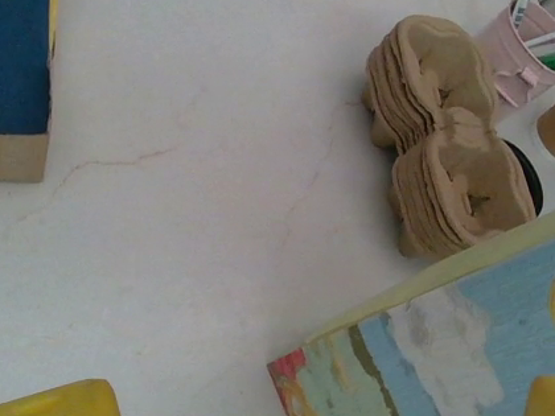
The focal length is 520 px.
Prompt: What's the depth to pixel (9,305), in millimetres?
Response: 303 millimetres.

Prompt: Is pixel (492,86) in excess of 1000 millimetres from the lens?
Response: Nope.

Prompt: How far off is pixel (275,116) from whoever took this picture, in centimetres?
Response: 44.8 centimetres.

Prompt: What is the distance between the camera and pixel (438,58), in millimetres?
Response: 474 millimetres.

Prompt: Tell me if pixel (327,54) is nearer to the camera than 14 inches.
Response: Nope.

